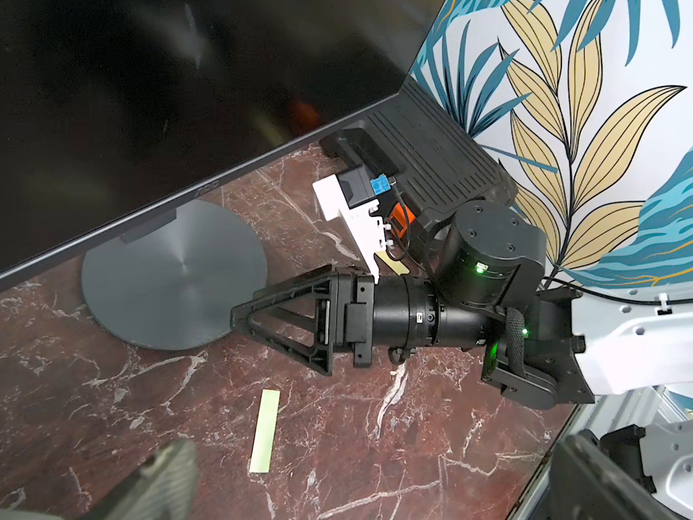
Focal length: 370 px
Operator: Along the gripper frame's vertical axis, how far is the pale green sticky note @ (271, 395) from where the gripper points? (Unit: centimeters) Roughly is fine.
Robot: 25 down
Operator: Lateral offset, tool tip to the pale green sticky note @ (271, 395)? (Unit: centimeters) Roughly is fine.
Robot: 11 left
